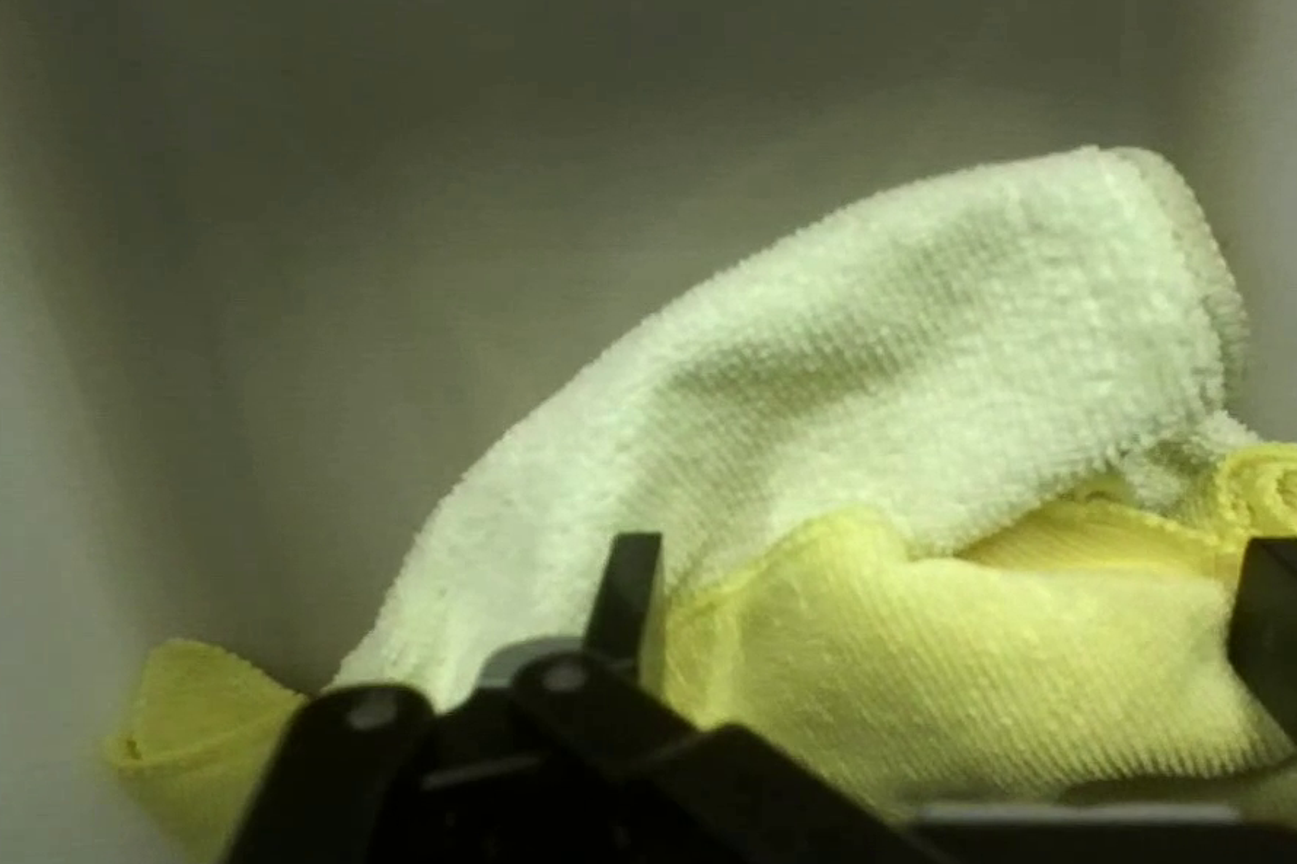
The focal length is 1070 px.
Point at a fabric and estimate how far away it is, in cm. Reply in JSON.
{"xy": [977, 341], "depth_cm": 16.6}
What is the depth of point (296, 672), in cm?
23.7
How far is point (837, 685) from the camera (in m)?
0.162
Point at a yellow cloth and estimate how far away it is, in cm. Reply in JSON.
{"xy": [997, 672], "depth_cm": 15.8}
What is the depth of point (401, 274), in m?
0.201
